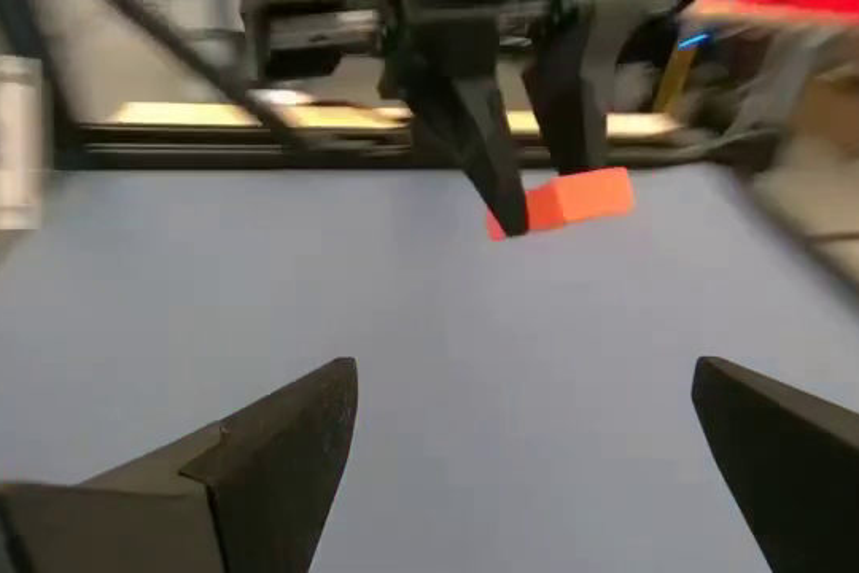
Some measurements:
Operator check: the block @ (586, 196) left or right of TCP? right
How much farther forward along the tool axis is the block @ (586, 196) than the fingertips? Answer in millimeters. 74 millimeters
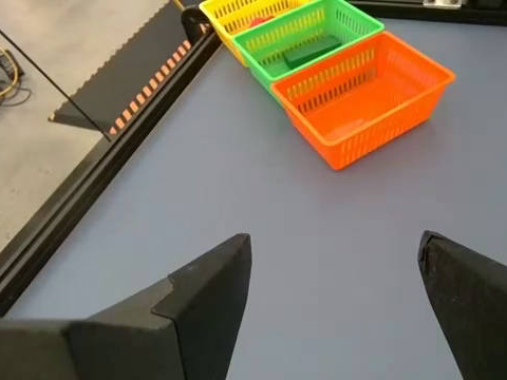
Operator check: the green block @ (302, 54) left or right of TCP? left
How much farther forward along the tool axis is the green block @ (302, 54) than the fingertips? Answer in millimeters. 387 millimeters
